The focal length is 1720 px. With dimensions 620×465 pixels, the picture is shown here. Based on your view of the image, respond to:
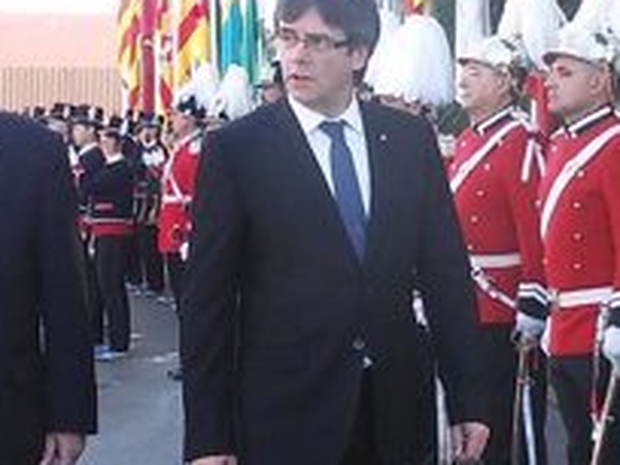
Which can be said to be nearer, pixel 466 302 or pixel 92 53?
pixel 466 302

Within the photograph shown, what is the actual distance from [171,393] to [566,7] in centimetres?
474

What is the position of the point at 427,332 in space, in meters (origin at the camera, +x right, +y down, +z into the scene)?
(0.32, 0.27, 4.64)

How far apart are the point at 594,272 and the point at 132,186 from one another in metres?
10.3

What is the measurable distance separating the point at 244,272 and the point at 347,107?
0.47 metres

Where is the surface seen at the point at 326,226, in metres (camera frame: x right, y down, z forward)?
(0.04, -0.01, 4.02)

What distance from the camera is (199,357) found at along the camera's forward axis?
4.01m

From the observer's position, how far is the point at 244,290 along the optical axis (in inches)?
161

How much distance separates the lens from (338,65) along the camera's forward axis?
4100mm

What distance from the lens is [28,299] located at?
4233 mm

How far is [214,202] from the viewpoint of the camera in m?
4.02

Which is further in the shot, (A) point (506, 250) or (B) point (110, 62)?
(B) point (110, 62)

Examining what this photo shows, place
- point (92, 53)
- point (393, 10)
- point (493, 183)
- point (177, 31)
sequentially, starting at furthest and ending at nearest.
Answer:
point (92, 53) → point (177, 31) → point (393, 10) → point (493, 183)

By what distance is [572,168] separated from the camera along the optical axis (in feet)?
19.6

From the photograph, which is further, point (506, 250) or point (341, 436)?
point (506, 250)

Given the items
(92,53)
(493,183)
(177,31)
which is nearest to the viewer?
(493,183)

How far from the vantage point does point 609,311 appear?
571 centimetres

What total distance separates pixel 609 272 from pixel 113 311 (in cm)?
901

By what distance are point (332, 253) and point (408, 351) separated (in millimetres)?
315

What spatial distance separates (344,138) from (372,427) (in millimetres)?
694

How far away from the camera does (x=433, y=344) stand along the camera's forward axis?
4.45 meters

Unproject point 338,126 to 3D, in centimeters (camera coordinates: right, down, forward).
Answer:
(7, -25, 414)

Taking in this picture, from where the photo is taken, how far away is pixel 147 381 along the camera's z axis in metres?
12.8
